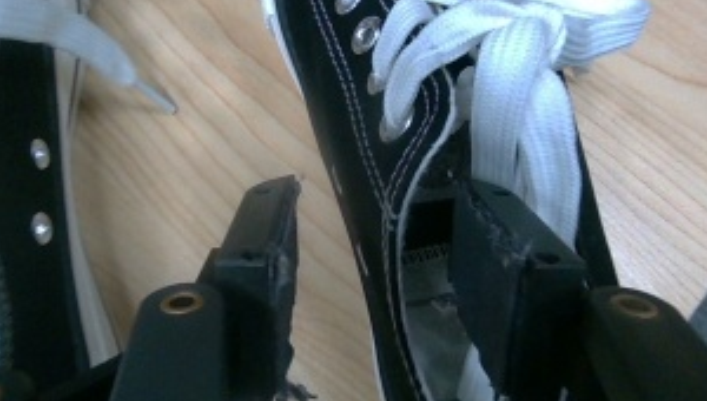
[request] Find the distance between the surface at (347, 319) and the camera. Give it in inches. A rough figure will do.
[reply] 7 inches.
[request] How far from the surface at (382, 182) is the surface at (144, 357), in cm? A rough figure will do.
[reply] 6 centimeters.
